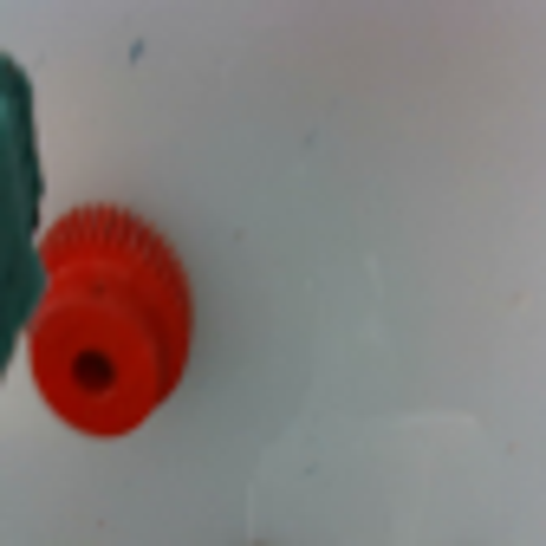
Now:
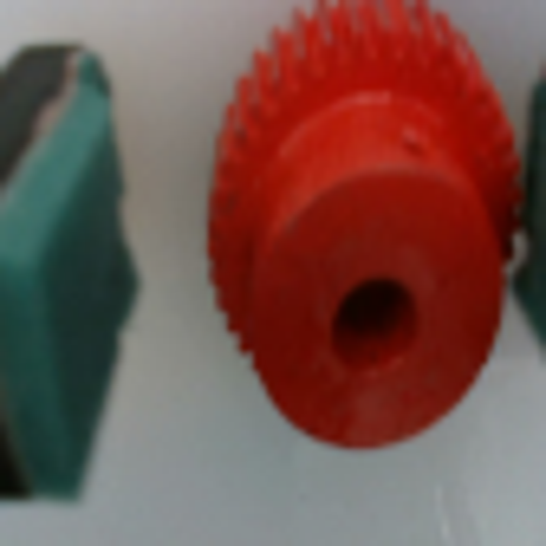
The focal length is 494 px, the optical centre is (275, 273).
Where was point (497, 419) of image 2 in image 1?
out of view
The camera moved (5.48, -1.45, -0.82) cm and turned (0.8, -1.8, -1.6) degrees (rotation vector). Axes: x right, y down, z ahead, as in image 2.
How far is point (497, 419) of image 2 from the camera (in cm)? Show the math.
Match in image 1: out of view, so can't triangulate
Estimated depth ≈ 30.3 cm
